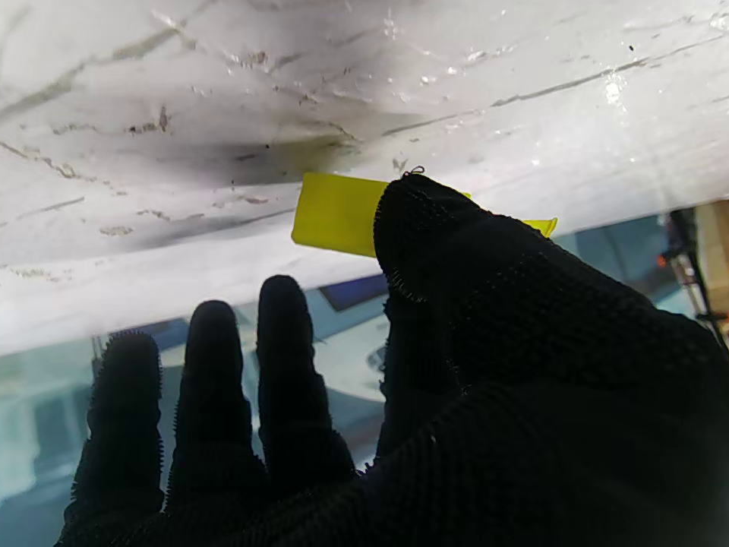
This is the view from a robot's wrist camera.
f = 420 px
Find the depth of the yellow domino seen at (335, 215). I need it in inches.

about 4 inches

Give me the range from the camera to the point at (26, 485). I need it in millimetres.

about 380 millimetres

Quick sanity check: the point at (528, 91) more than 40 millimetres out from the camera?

yes

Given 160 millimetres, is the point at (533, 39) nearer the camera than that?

yes

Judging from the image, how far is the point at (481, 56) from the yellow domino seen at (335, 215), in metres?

about 0.05 metres

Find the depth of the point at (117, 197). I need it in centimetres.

about 10 centimetres

